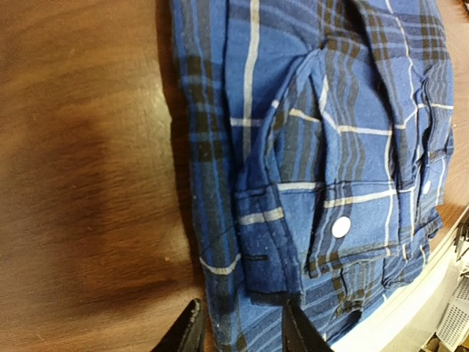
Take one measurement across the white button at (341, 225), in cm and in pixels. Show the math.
Real span ≈ 1.3 cm
Opposite edges: (336, 237), (346, 217)
Apparent span = √((346 − 336)² + (237 − 217)²) = 22 px
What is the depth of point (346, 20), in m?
0.110
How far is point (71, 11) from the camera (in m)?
0.064
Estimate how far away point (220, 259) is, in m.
0.092
